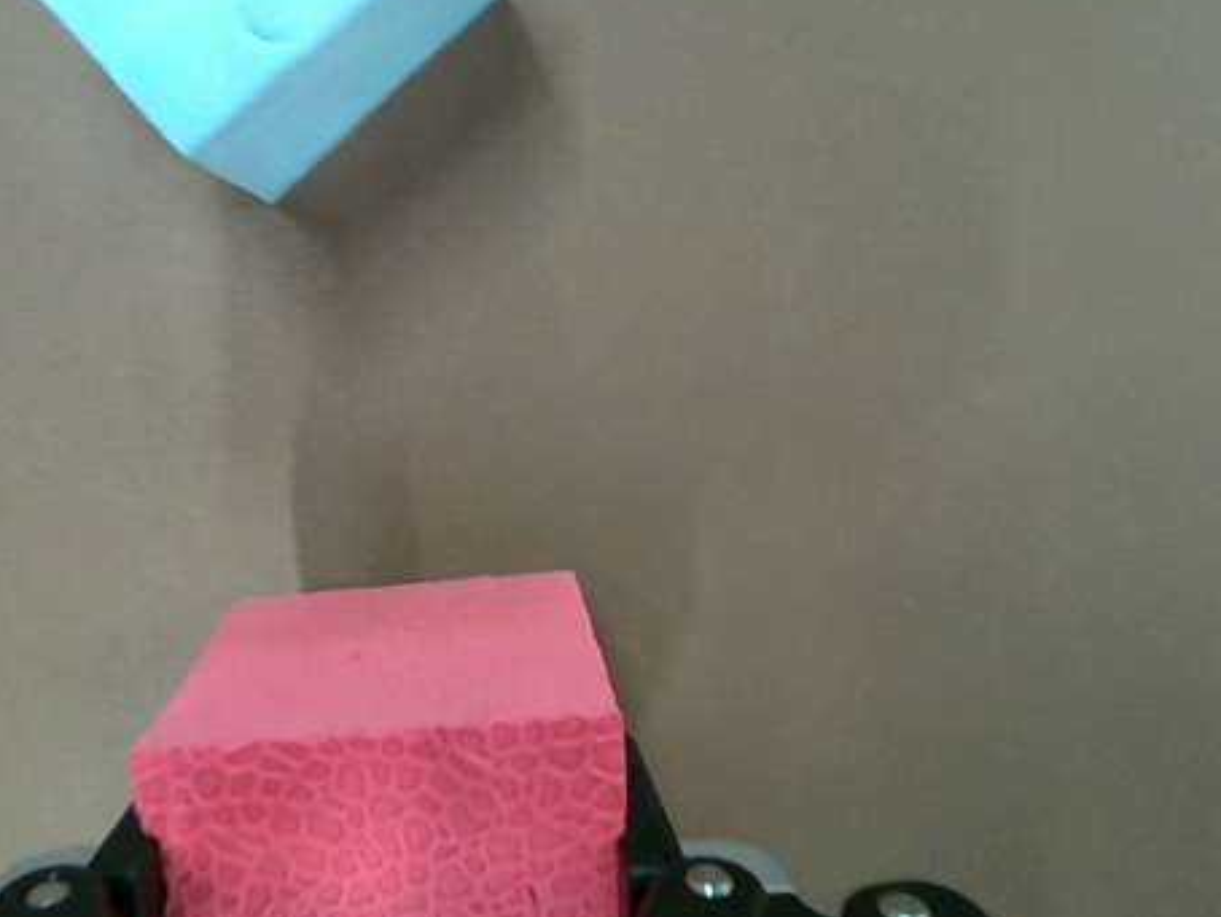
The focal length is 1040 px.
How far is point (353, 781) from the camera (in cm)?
12.0
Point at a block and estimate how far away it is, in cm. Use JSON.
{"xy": [380, 773], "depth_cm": 12.0}
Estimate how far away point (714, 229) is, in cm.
19.9
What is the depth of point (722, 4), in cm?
19.5
